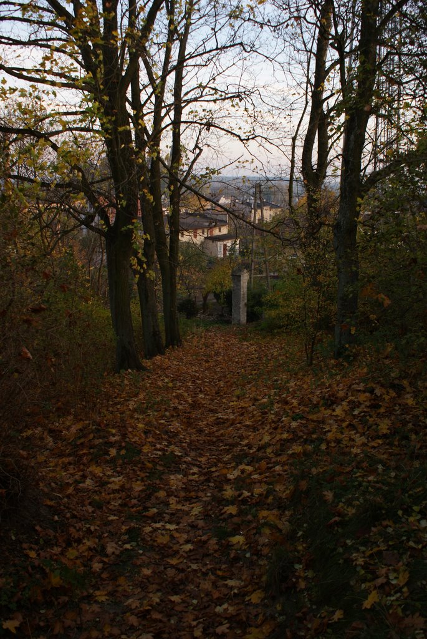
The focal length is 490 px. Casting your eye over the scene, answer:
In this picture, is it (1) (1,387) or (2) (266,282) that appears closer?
(1) (1,387)

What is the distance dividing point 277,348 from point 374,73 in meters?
9.98

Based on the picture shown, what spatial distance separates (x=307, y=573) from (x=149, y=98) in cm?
1235

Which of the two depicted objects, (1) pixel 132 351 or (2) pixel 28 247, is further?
(1) pixel 132 351

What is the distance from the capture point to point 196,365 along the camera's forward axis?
50.7 ft

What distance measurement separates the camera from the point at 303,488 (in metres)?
5.36

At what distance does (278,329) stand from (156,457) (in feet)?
50.0

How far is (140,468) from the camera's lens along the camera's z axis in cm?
685

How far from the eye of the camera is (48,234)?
11430mm

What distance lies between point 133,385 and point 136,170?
4.57 meters

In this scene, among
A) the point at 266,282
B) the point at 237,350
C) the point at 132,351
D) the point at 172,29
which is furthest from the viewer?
the point at 266,282

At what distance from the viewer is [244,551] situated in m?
4.88

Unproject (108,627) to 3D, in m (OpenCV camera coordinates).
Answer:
(-0.84, 2.44, 3.93)

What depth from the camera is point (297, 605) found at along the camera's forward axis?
152 inches

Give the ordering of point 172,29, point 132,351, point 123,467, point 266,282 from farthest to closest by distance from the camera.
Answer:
point 266,282 > point 132,351 > point 172,29 > point 123,467

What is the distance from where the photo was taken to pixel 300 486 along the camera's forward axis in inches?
213

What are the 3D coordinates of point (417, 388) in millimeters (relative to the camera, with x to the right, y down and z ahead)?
(2841, 960, 6887)

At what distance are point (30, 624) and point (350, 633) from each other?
7.81ft

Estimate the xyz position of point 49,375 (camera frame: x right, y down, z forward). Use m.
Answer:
(-2.40, 0.82, 7.22)

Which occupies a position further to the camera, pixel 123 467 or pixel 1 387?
pixel 123 467

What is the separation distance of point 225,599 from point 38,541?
5.98 feet

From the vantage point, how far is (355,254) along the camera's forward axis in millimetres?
8664

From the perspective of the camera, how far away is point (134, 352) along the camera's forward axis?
12367 millimetres
